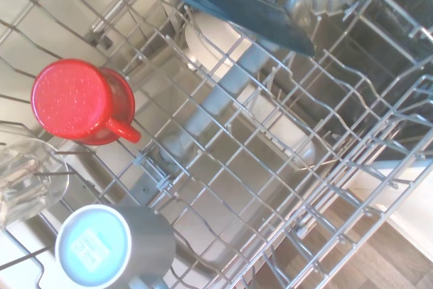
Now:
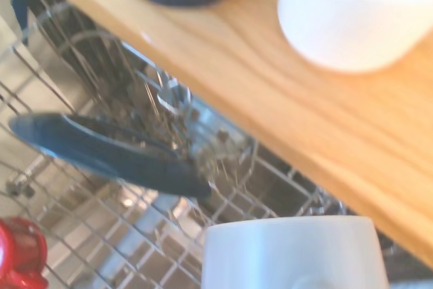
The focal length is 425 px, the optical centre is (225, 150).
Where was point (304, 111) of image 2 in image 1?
out of view
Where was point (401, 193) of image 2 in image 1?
out of view
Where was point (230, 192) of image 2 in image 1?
[320, 55]
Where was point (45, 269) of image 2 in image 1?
[133, 121]
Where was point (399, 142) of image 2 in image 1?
out of view
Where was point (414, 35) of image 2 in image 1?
out of view
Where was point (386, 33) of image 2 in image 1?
out of view
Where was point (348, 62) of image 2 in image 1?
out of view
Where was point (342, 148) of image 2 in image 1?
out of view
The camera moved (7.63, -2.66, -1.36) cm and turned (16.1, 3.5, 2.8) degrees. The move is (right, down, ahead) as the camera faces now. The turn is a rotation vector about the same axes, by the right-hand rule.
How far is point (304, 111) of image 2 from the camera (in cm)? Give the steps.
Match in image 1: out of view, so can't triangulate
Depth by eye ≈ 25.1 cm
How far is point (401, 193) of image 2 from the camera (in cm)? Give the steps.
Match in image 1: out of view, so can't triangulate
Depth by eye ≈ 23.7 cm
